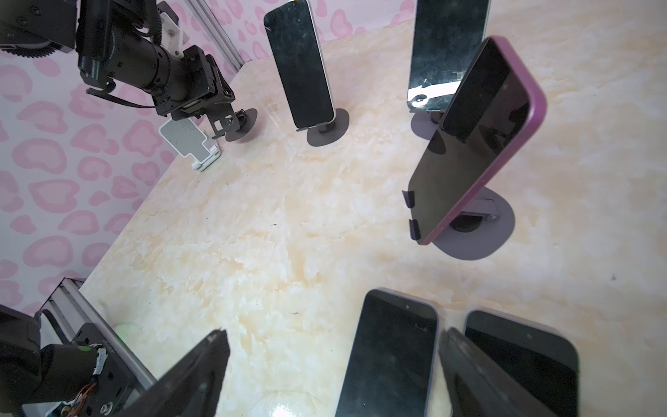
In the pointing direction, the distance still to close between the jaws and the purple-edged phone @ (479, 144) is 7.9 cm.
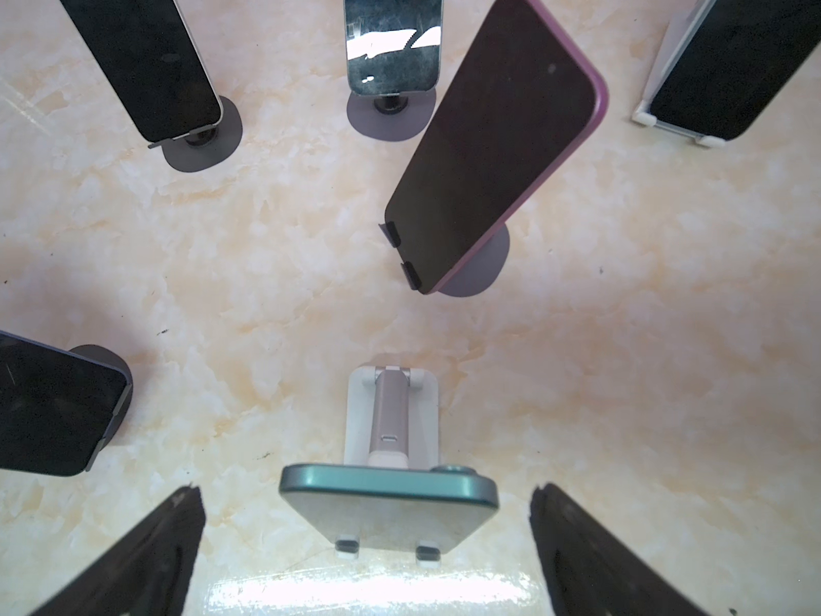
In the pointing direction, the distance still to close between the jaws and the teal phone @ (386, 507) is 1.4 cm.
